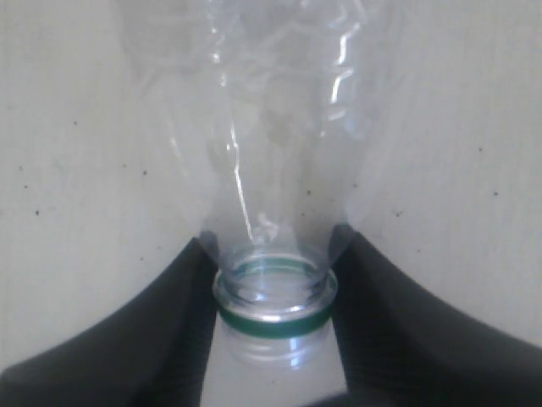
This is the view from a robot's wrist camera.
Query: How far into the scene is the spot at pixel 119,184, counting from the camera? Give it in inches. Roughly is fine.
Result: Somewhere near 5 inches.
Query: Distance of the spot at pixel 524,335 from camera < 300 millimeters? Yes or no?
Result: yes
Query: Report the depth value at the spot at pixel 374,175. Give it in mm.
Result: Around 119 millimeters.
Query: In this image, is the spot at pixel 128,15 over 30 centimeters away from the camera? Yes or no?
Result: no
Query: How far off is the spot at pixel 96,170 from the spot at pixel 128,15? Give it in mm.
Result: Roughly 50 millimeters in a straight line.
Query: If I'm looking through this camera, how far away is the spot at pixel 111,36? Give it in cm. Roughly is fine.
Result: Looks like 13 centimeters.
